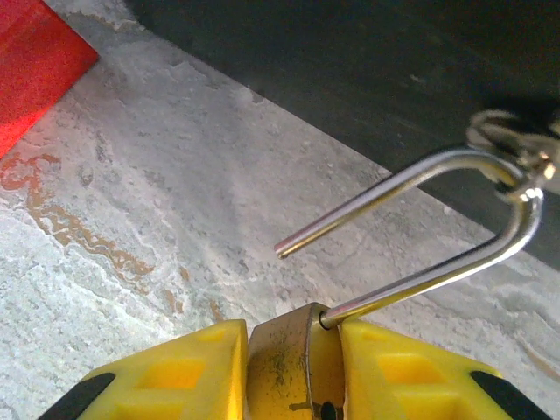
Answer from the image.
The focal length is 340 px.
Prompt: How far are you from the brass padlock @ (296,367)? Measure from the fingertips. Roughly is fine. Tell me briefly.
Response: From the end effector fingertips to the brass padlock @ (296,367) it is 2 centimeters.

